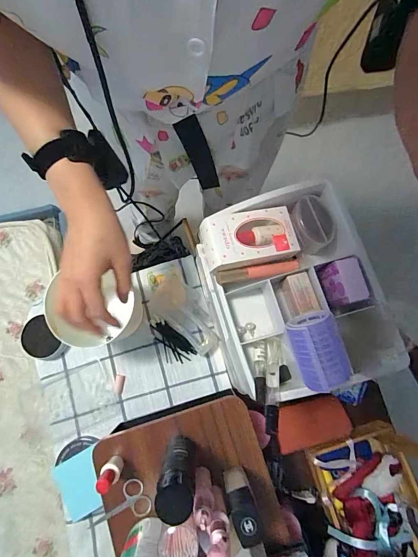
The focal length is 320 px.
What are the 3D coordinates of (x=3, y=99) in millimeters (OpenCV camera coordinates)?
(-214, -186, 324)

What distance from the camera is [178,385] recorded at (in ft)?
1.94

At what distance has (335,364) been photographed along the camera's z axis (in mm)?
328

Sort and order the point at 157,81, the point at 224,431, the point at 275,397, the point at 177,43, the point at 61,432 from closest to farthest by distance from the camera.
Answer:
1. the point at 177,43
2. the point at 157,81
3. the point at 275,397
4. the point at 224,431
5. the point at 61,432

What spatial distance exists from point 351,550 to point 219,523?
291mm

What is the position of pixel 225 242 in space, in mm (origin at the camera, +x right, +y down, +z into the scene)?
(18, -42, 377)

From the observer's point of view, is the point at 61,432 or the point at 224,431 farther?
the point at 61,432

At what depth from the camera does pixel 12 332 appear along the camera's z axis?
0.93 m

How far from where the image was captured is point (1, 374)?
910 millimetres

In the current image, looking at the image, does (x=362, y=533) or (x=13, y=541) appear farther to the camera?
(x=13, y=541)

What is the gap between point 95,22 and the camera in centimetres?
21.5

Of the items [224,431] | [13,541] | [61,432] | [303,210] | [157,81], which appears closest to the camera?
[157,81]

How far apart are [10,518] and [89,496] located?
21.08 inches

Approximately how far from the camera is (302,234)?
0.40m

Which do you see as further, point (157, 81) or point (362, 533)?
point (362, 533)

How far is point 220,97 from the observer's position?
305 mm

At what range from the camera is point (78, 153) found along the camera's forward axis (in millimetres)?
343

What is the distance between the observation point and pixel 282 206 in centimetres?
40.9

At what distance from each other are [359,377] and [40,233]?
0.98 metres

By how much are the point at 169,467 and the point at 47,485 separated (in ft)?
2.44

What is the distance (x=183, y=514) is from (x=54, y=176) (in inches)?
14.10

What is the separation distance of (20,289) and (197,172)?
0.75m

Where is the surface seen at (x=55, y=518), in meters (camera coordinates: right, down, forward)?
(-0.414, 0.646, 0.847)
